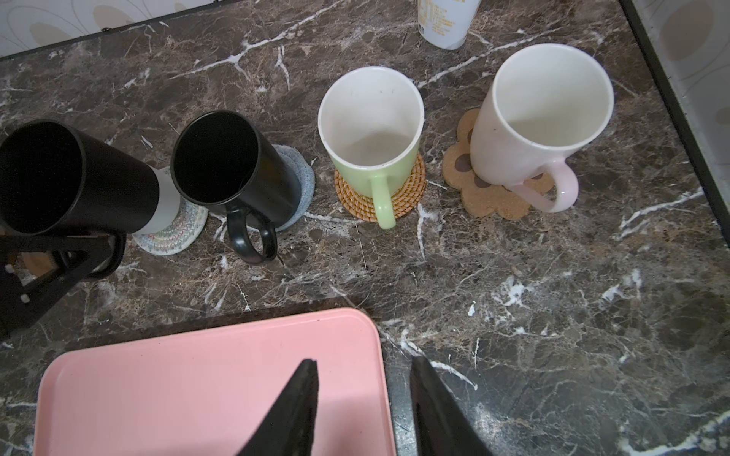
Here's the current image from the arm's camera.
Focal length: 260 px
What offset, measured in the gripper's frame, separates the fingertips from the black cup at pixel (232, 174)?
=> Left: 149 mm, up: 9 mm, forward: 216 mm.
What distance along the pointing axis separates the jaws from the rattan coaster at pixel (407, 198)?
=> 210 mm.
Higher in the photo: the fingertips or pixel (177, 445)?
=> The fingertips.
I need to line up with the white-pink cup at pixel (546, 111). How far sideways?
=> Right: 163 mm.
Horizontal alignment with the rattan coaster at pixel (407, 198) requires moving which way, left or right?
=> Right.
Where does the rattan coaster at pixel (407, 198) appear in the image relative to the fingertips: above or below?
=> Above.
